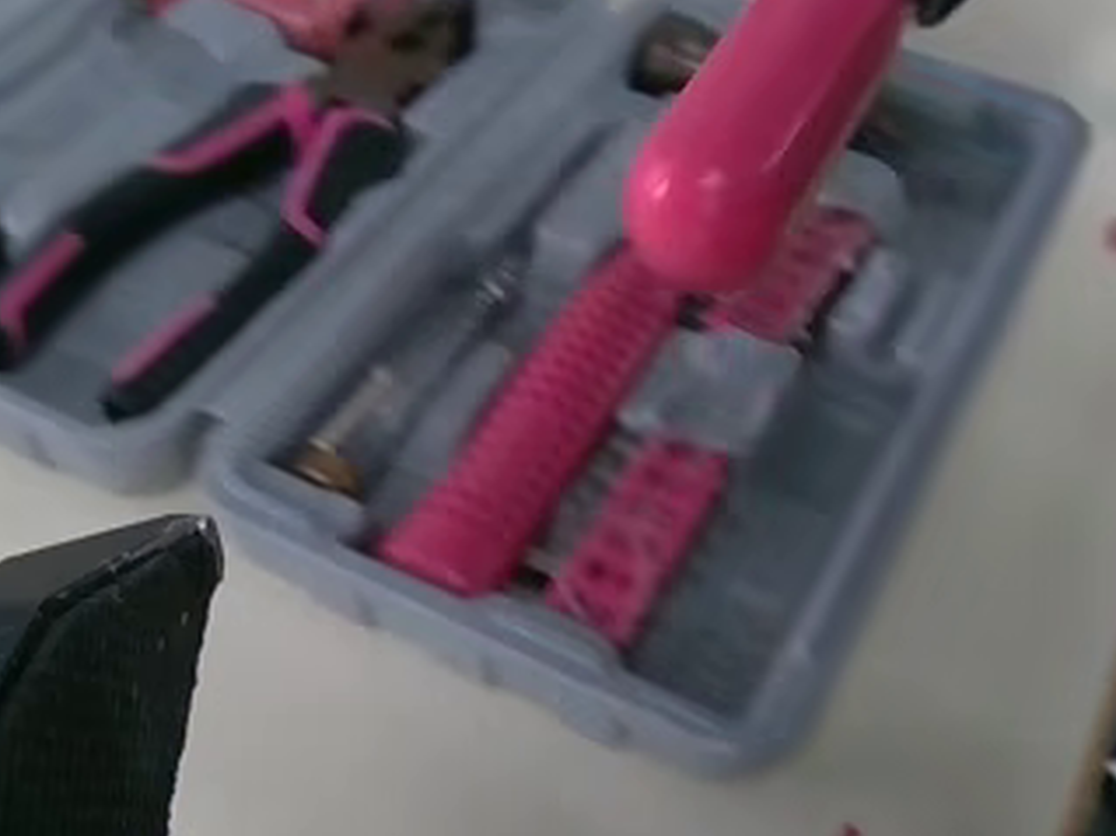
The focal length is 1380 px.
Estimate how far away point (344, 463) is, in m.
0.254
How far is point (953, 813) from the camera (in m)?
0.225
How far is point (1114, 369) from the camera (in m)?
0.293
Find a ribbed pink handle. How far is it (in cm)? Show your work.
Pixel: (554, 407)
Opposite edges: (497, 396), (582, 463)
Apparent span = sqrt((582 - 497)**2 + (463 - 396)**2) = 108 px
Real span ~ 2.1 cm
Distance from the camera = focal length * real span / apparent span = 1380 * 2.1 / 108 = 26.8 cm
